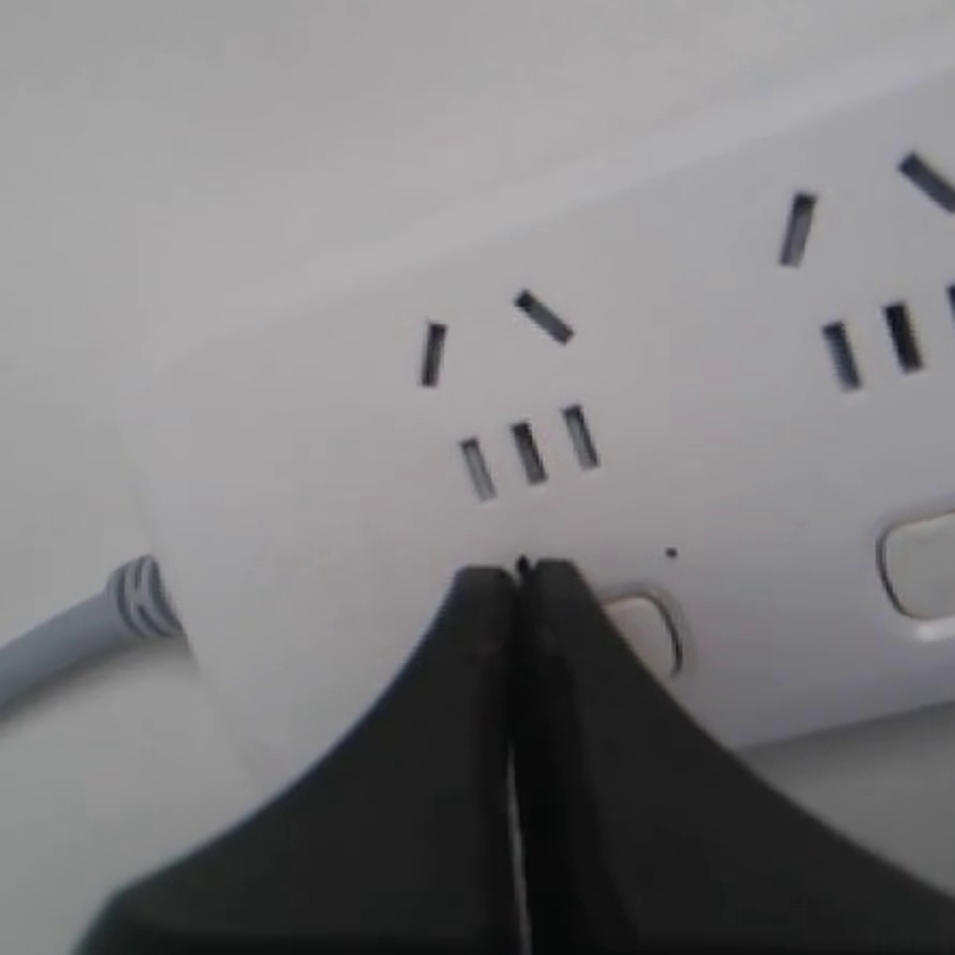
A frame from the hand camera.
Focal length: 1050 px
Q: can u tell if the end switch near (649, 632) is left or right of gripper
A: right
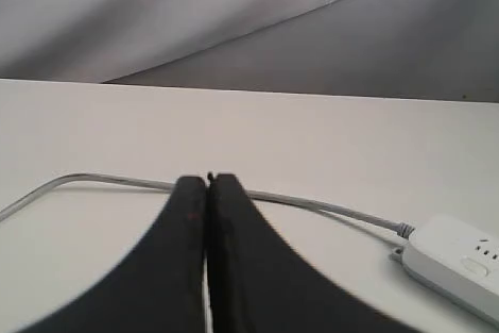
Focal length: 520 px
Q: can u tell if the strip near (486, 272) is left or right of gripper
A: right
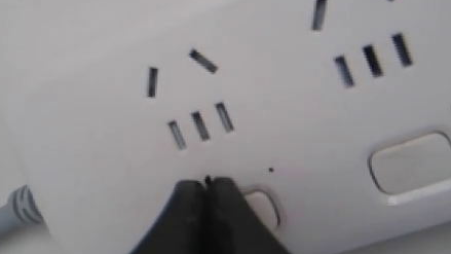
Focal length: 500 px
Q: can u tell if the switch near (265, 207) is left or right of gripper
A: right
